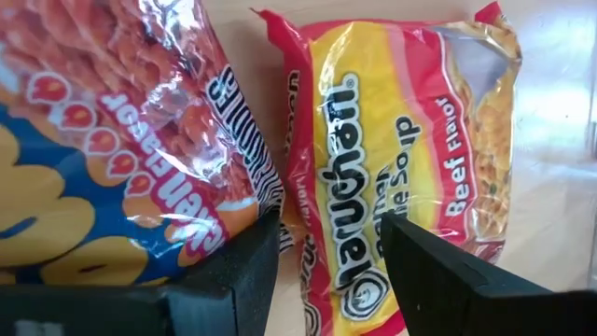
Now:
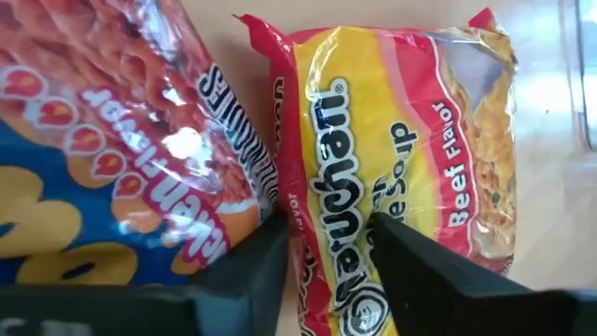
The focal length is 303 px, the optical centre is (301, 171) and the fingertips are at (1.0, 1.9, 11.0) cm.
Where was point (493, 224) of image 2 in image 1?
[488, 211]
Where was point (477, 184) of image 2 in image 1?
[475, 175]
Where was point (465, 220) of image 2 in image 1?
[463, 209]
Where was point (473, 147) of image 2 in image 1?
[473, 140]
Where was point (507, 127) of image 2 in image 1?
[508, 122]
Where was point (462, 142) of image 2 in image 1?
[463, 136]
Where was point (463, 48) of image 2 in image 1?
[469, 44]
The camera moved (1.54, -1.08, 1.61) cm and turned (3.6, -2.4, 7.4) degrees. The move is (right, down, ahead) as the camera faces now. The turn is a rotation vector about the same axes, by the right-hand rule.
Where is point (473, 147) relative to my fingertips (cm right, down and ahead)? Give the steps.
Same point in image 1: (473, 140)
Lens distortion: small
With the camera's turn undone = (473, 140) rotated by (-3.6, 2.4, -7.4) degrees = (485, 135)
Parallax in x = 485 - 473 = 12 px
Pixels from centre = 485 - 301 = 184 px
Depth = (focal length × move right - pixels from centre × move ahead) / parallax = (303 × 1.54 - 184 × 1.61) / 12 = (466.62 - 296.24) / 12 = 170.38 / 12 = 14.2 cm
Right of the camera = (x - centre x) × depth / focal length = (473 - 301) × 14.2 / 303 = 8.1 cm
Down from the camera = (y - centre y) × depth / focal length = (147 - 171) × 14.2 / 303 = -1.1 cm
Offset = (right, down, depth) - fingertips = (8.1, -1.1, 14.2) - (1.0, 1.9, 11.0) = (7.1, -3.0, 3.2) cm
Would closing now pinch that exact spot? no
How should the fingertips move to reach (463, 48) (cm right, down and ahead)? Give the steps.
Same point in image 1: (469, 44)
Lens distortion: too large to triangulate
Depth ≈ 13.1 cm
Right of the camera = (x - centre x) × depth / focal length = (463 - 301) × 13.1 / 303 = 7.0 cm
Down from the camera = (y - centre y) × depth / focal length = (48 - 171) × 13.1 / 303 = -5.3 cm
Offset = (right, down, depth) - fingertips = (7.0, -5.3, 13.1) - (1.0, 1.9, 11.0) = (6.0, -7.2, 2.1) cm
Would closing now pinch that exact spot? no
